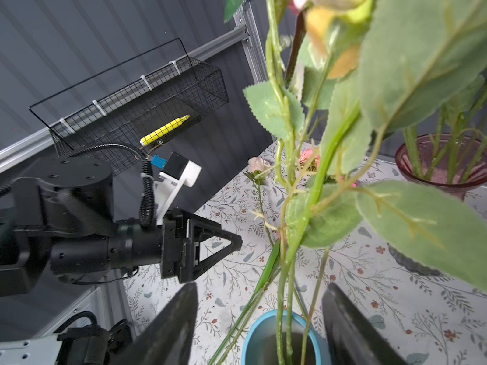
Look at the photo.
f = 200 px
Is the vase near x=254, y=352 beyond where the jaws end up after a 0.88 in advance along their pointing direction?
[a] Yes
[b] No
a

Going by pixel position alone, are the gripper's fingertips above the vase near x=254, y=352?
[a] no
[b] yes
b

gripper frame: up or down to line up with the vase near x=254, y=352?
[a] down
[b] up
a

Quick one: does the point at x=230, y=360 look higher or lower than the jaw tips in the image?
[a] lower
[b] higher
a

